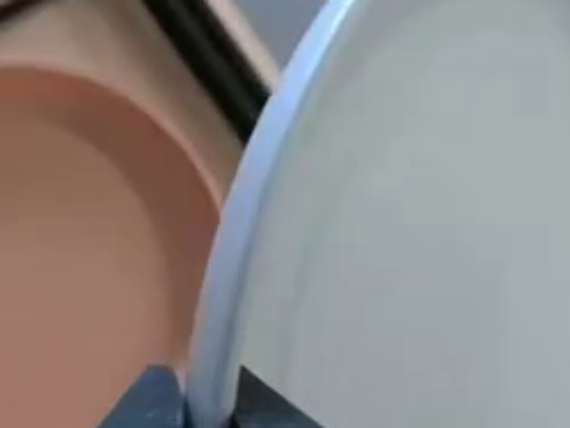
What's the camera's distance to the pale plate @ (523, 250) in centimeters? Answer in JSON. Answer: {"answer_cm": 17.7}
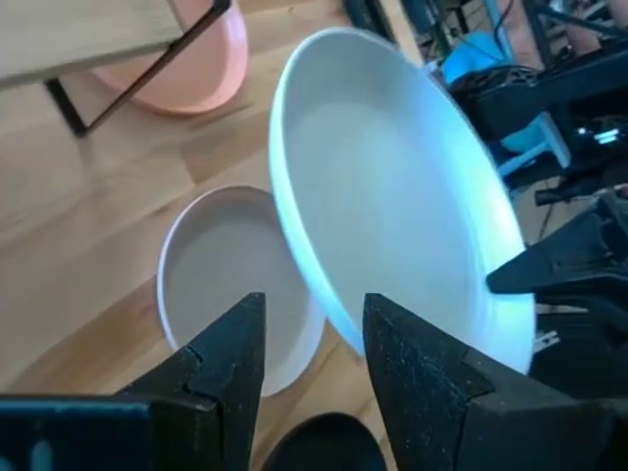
What's the camera's distance to the shelf @ (16, 47) in centimeters? Answer in JSON. Answer: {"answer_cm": 14.5}
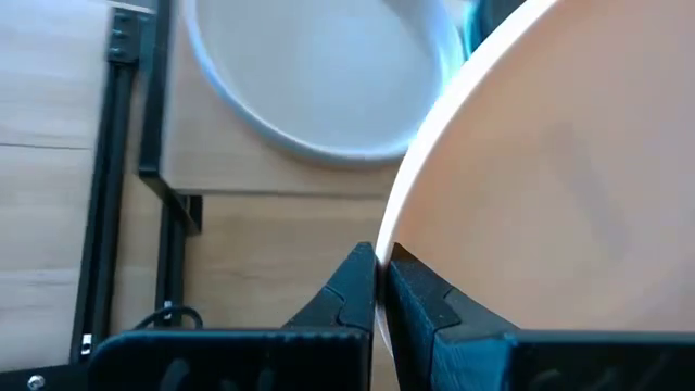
What's the camera's distance to point (386, 33) in centimeters? Answer in JSON. Answer: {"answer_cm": 25.9}
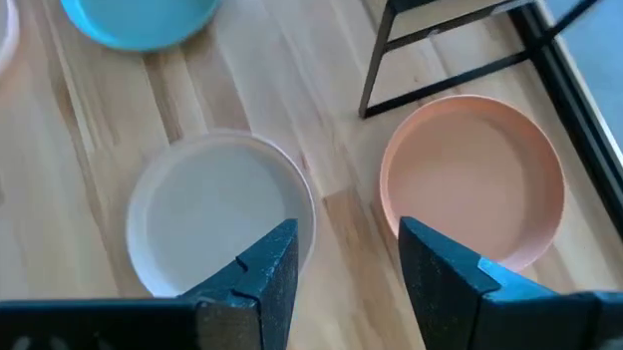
What's the camera's distance to point (519, 280) in centimeters? Answer in JSON. Answer: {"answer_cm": 6.4}
